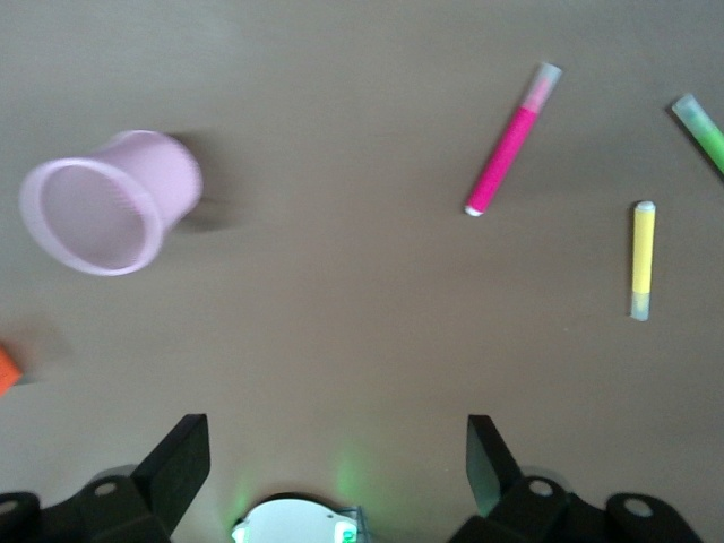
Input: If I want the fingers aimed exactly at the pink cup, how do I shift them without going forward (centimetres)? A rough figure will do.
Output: Translate 21 cm left and 11 cm up.
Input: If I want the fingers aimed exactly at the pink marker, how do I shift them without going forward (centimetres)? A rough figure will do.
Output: Translate 13 cm right and 16 cm up.
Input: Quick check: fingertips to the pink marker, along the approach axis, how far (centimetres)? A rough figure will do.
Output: Roughly 22 cm.
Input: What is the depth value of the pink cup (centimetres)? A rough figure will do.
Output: About 38 cm from the camera.
